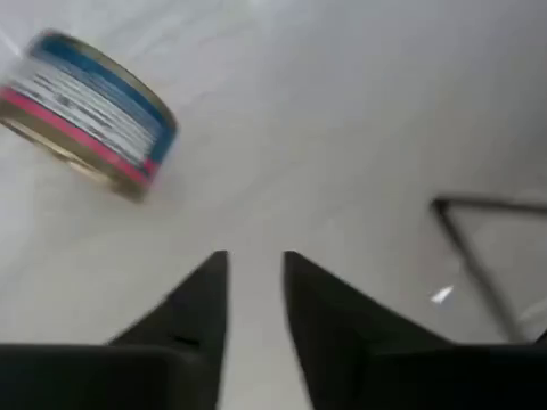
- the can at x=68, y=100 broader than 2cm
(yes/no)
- yes
